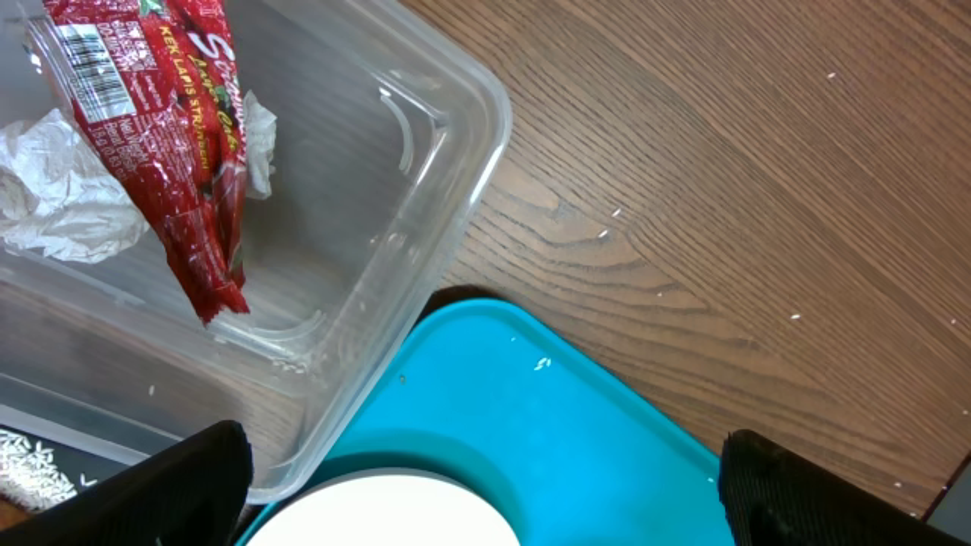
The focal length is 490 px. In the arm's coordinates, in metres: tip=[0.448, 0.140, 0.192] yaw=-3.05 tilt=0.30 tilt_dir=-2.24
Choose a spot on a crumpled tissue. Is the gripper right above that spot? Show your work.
Crumpled tissue: pixel (62, 213)
Where the gripper would land: (413, 253)
Error right in the picture ~ -0.148 m
Error up in the picture ~ 0.030 m
Picture right, in the arm's axes = (cos(yaw), sin(yaw)) = (cos(-3.05), sin(-3.05)) = (-0.996, -0.091)
Picture up, in the arm's axes = (-sin(yaw), cos(yaw)) = (0.091, -0.996)
Move = error right * picture right + error up * picture up = -0.148 * (-0.996, -0.091) + 0.030 * (0.091, -0.996) = (0.150, -0.016) m
New position = tip + move = (0.448, 0.140) + (0.150, -0.016) = (0.598, 0.124) m
Distance to move = sqrt(0.150**2 + (-0.016)**2) = 0.151 m
Lined up (within 0.02 m)? 0.151 >= 0.02, so no
